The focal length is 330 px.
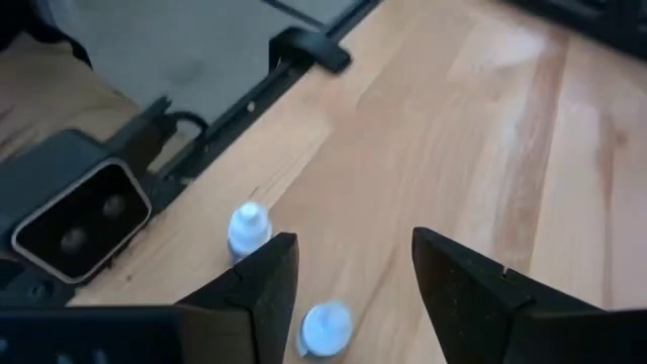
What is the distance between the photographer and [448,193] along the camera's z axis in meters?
0.20

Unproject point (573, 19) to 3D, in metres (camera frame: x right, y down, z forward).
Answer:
(0.266, -0.176, 0.349)

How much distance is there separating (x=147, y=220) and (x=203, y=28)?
162.0cm

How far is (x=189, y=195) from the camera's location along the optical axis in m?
0.17

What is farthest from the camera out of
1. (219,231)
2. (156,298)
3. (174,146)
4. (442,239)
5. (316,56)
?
(316,56)

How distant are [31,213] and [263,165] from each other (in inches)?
4.21

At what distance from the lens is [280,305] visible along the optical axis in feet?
0.26

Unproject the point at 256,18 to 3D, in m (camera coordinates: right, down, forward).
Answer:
(-0.344, -0.819, 1.624)

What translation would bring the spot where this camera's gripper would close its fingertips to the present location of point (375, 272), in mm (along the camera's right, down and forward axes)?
(15, 27, 58)

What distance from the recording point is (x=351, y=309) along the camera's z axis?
15.5 centimetres

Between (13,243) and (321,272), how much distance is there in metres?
0.12

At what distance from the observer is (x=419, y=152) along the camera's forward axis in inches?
8.61

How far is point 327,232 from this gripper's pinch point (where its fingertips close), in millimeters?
67

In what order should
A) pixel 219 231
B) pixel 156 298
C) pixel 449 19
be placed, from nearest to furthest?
pixel 156 298, pixel 219 231, pixel 449 19

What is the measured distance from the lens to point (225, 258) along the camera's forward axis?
15.8cm

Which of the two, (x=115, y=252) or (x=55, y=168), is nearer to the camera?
(x=55, y=168)

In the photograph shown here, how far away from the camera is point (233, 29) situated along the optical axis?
1.55 meters

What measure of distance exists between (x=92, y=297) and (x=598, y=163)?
1.078ft

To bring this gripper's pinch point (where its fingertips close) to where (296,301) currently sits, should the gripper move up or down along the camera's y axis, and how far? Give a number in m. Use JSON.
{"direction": "down", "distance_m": 0.037}

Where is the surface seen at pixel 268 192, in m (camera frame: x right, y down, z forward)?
(-0.032, 0.005, 0.182)

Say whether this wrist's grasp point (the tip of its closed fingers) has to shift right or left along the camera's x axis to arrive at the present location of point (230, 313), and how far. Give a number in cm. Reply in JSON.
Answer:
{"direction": "left", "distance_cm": 2.5}

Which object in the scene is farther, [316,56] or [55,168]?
[316,56]

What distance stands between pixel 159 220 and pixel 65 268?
45mm

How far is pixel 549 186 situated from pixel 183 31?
1.64 m

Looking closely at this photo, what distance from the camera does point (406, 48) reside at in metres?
0.28

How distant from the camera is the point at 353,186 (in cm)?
19.4

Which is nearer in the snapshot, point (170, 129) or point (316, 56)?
point (170, 129)
